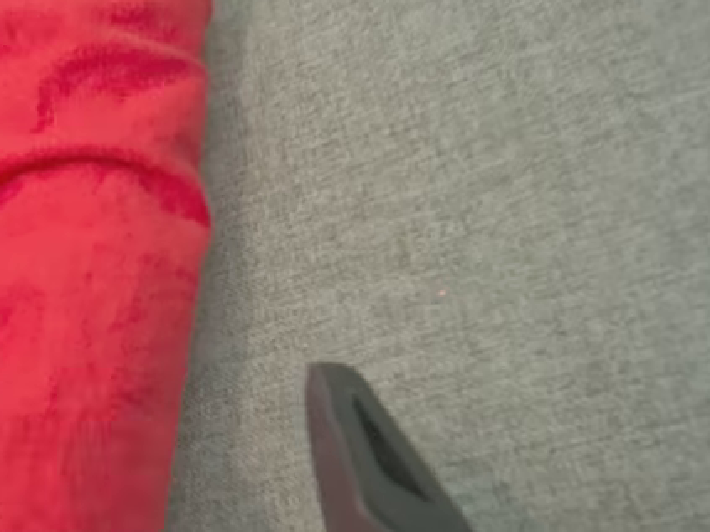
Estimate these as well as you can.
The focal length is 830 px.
the spot at <618, 458> camera range - 12.6 cm.
the spot at <215, 205> distance from lens - 15.8 cm.
nearest to cam (the spot at <232, 175>|the spot at <175, 249>) - The spot at <175, 249>.
